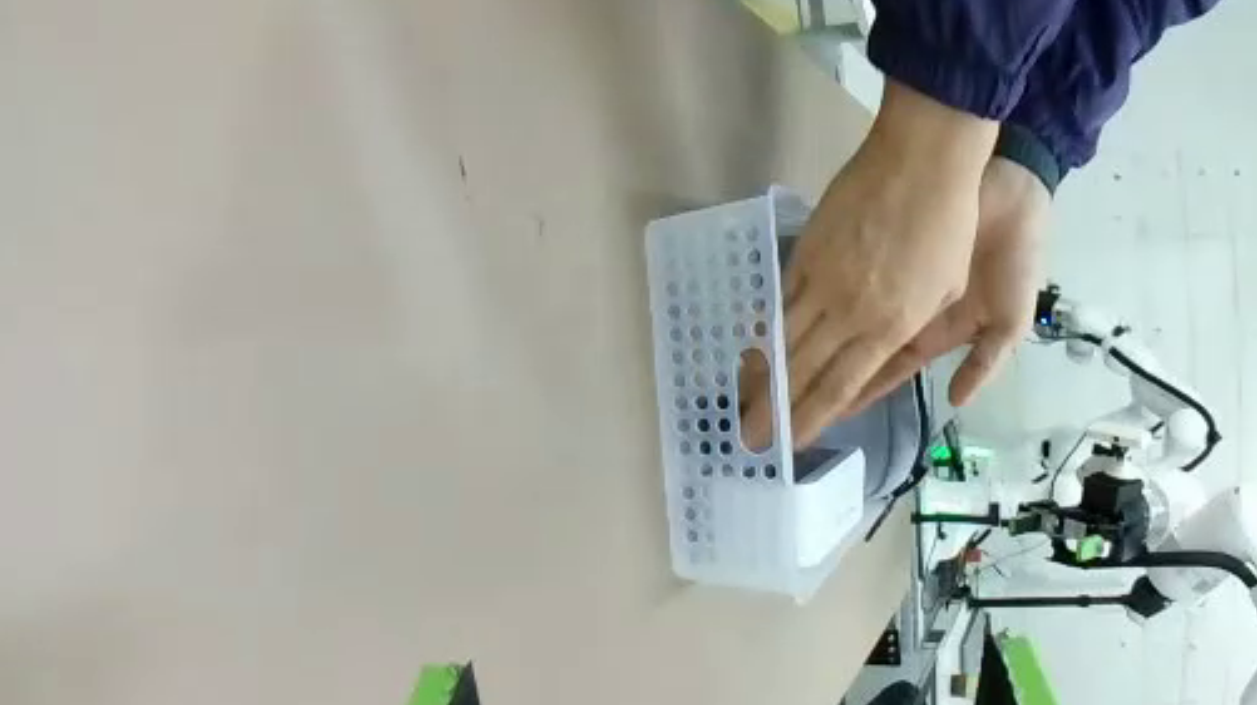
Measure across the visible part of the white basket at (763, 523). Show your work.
Real span ≈ 20.8 cm
Edge pixels: (769, 192), (804, 597)
Apparent span = √((804 − 769)² + (597 − 192)²) = 407 px
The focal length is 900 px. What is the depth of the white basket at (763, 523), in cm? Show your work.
Distance = focal length × real span / apparent span = 900 × 20.8 / 407 = 46.0 cm
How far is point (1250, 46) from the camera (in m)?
2.81
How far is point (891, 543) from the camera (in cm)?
102.7
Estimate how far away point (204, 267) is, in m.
0.23
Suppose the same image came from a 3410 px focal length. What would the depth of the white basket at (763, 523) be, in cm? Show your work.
Distance = focal length × real span / apparent span = 3410 × 20.8 / 407 = 174.3 cm
